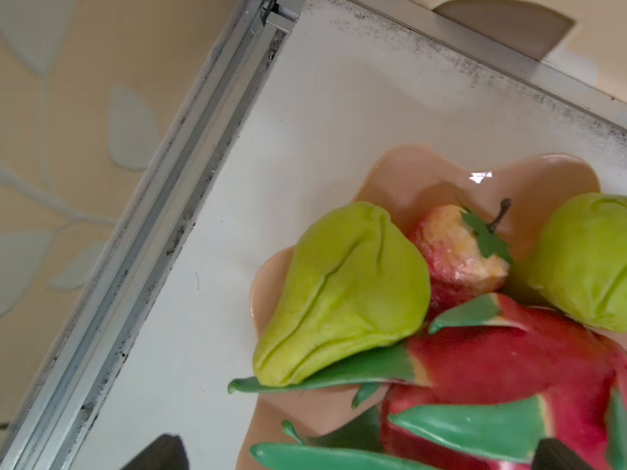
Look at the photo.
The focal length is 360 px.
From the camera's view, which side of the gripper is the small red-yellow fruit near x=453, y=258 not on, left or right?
left
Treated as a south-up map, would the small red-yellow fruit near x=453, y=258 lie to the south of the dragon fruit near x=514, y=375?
yes
